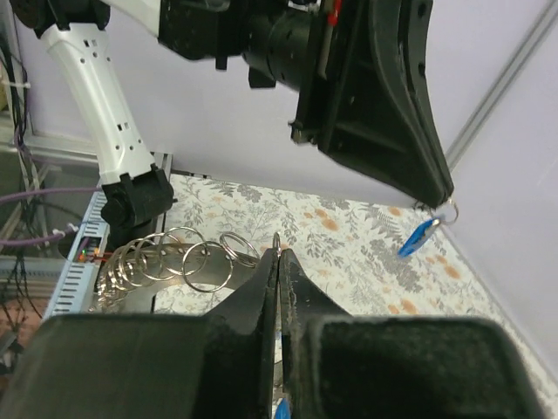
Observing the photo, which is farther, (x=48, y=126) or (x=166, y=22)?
(x=48, y=126)

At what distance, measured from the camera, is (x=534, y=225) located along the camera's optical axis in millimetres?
714

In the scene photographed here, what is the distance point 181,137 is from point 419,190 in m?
0.682

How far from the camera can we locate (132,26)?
0.624m

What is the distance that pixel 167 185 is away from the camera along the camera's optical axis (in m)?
0.504

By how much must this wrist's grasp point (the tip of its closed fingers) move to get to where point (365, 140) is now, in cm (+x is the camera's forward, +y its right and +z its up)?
(6.5, 5.3, 6.4)

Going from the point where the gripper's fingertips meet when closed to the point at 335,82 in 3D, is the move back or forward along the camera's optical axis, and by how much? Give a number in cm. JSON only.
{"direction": "forward", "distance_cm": 5.8}

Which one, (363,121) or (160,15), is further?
(160,15)

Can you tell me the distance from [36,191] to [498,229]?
0.955 metres

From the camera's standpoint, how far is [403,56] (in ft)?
0.642

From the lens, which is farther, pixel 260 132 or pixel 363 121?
pixel 260 132

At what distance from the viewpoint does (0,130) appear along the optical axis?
696mm

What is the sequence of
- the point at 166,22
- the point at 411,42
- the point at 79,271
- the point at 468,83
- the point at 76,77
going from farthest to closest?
1. the point at 468,83
2. the point at 79,271
3. the point at 76,77
4. the point at 166,22
5. the point at 411,42

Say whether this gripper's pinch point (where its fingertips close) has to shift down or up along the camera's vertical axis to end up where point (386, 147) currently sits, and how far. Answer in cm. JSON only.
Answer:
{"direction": "up", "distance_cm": 5.8}

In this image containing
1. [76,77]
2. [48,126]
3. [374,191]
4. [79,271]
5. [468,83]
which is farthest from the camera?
[374,191]

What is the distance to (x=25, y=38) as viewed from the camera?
0.608 metres

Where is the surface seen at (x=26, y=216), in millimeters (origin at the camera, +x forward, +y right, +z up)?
(560, -424, -4)

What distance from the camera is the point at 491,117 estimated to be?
33.09 inches

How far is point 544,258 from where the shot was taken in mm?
688

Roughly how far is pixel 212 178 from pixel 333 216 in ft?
1.031

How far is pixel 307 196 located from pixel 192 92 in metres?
0.355

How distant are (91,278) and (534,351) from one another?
0.818 meters

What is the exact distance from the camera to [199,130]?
0.779 metres

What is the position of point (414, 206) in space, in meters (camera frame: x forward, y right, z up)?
(1.024, 0.399, 0.021)

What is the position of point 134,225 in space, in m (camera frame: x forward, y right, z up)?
(0.475, -0.206, -0.017)

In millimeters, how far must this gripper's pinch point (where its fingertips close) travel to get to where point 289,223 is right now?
590

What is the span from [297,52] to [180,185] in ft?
1.814
